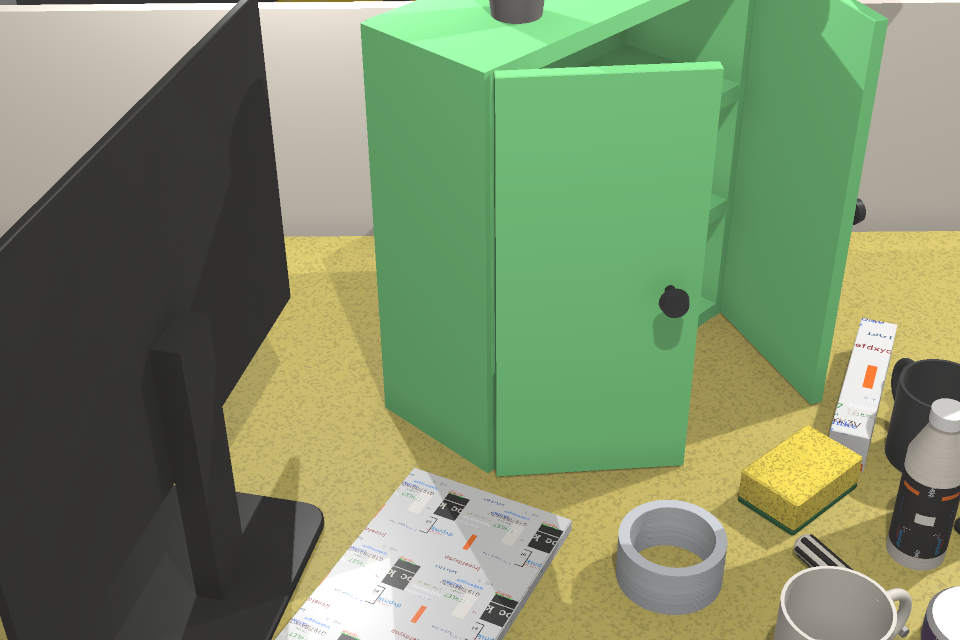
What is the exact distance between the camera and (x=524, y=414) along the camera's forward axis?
127.0 cm

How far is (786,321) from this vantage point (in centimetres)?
140.8

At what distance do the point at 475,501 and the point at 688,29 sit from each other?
0.541 metres

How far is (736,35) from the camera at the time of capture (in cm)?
135.0

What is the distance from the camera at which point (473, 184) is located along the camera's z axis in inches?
45.07

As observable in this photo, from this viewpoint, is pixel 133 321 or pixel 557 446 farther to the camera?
pixel 557 446

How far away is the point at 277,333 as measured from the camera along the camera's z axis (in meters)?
1.521

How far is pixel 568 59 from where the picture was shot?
1.396 metres

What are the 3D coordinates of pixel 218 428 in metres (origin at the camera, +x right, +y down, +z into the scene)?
(-0.219, 0.091, 1.112)

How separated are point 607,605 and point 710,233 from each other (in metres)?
0.492

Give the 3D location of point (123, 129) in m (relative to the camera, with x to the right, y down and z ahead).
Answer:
(-0.252, -0.135, 0.939)

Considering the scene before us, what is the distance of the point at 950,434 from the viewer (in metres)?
1.131

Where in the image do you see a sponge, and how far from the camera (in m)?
[799,479], 1.249 m

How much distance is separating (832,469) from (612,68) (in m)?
0.451

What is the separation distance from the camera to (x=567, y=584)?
47.11 inches

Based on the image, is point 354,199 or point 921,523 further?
point 354,199

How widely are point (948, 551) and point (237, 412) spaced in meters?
0.720

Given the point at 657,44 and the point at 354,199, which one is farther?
the point at 354,199
